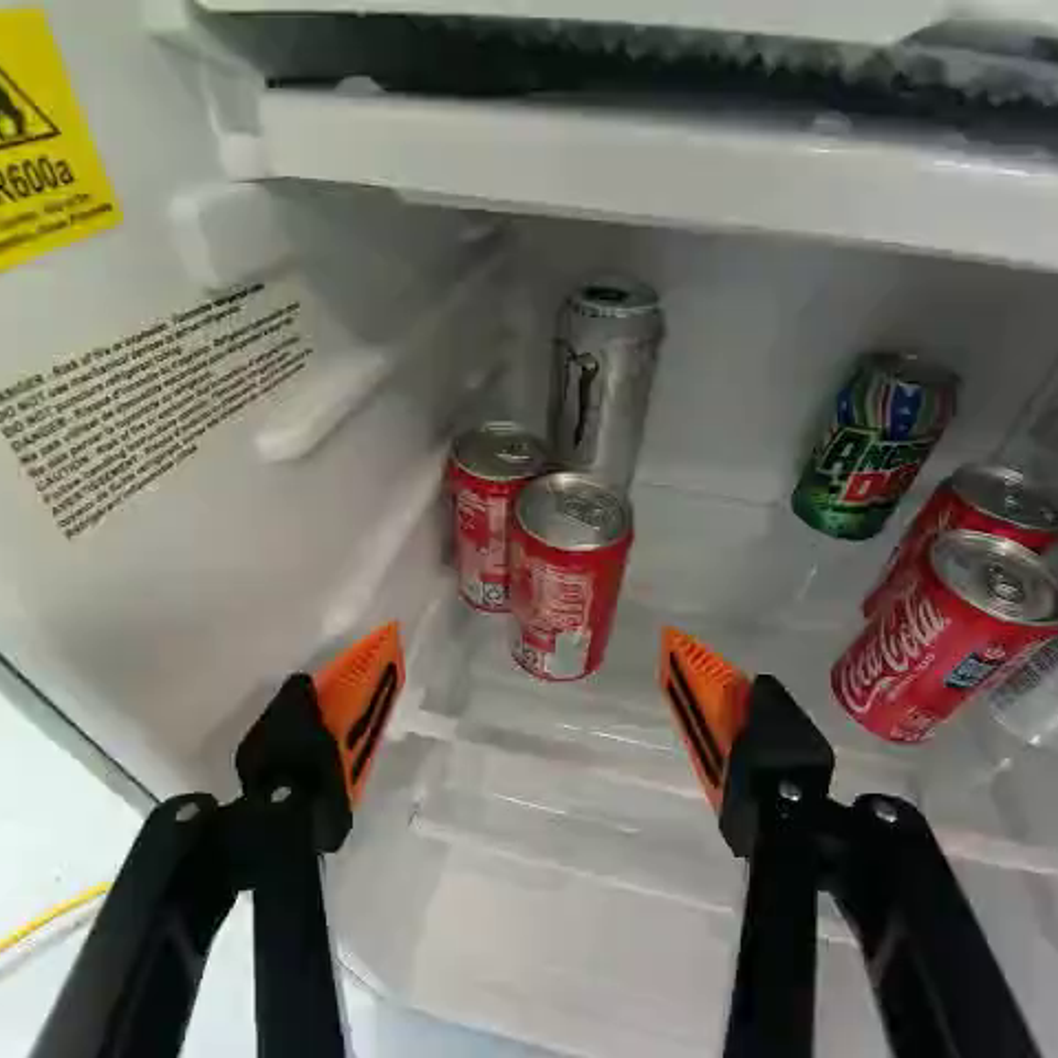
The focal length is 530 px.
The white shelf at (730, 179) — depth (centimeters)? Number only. 10.4
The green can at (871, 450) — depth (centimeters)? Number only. 34.1
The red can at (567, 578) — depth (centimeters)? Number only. 24.1
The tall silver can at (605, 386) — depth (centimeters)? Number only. 31.0
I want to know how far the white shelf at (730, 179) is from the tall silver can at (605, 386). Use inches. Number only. 8.2
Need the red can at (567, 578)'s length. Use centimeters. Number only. 11.3
